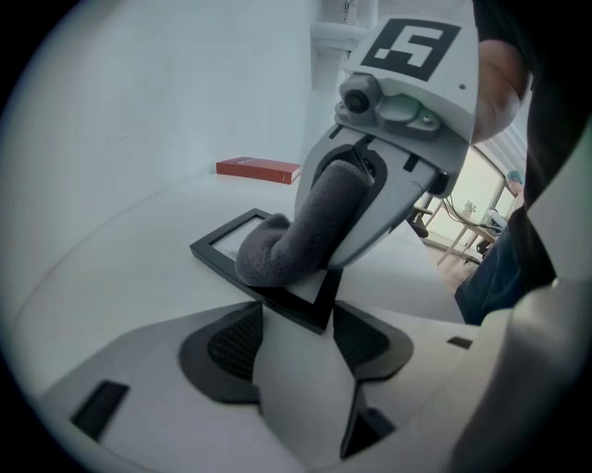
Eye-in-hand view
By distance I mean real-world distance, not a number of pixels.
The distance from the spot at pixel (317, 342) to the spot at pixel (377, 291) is 8.8 cm.
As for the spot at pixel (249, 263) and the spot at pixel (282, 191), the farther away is the spot at pixel (282, 191).
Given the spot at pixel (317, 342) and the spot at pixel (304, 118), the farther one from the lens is the spot at pixel (304, 118).
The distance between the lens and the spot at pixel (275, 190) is 33.0 cm.
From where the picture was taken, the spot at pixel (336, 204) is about 10.2 cm away.
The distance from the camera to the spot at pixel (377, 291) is 13.6 cm.
